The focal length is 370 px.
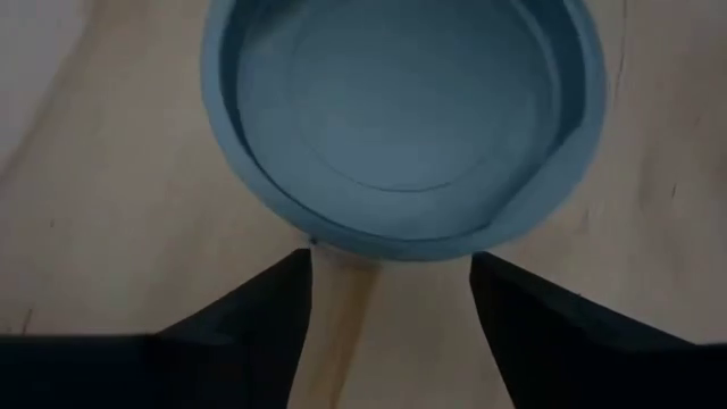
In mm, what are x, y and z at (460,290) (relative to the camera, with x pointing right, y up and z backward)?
(35, -30, -135)

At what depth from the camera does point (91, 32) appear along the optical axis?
13.9cm

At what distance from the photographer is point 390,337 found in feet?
0.427

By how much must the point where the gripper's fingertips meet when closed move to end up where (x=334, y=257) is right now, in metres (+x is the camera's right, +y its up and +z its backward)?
(-0.021, 0.002, -0.024)

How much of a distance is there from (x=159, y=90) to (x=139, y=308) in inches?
3.13

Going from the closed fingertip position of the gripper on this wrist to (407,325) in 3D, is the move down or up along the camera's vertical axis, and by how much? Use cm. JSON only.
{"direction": "down", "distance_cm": 2.3}

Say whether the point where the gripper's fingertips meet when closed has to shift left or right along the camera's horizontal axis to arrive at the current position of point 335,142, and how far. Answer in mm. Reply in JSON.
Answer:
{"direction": "left", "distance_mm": 20}

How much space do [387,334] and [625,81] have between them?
147 millimetres

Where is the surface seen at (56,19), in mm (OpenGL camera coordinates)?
(-117, 72, -138)

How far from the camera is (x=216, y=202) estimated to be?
5.20 inches

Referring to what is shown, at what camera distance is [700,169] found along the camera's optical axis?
0.153 m

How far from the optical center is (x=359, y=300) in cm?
13.1

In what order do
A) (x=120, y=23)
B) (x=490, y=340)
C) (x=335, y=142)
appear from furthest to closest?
(x=120, y=23), (x=335, y=142), (x=490, y=340)

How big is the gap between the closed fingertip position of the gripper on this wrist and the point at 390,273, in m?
0.025

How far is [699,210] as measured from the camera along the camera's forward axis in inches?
5.91

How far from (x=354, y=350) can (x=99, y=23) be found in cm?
15.6

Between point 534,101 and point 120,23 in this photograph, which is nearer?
point 534,101

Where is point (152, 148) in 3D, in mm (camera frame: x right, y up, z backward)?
(-78, 22, -133)

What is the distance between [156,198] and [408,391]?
0.368 feet

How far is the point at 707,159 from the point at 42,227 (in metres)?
0.259

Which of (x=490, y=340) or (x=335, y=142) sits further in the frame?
(x=335, y=142)

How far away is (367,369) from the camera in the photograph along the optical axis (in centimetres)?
12.8

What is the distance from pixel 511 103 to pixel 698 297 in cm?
11.2

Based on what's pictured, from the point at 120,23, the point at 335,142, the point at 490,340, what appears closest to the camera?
the point at 490,340

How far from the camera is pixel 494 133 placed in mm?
117

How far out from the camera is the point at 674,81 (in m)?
0.160

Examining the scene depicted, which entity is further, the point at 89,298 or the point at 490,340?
the point at 89,298
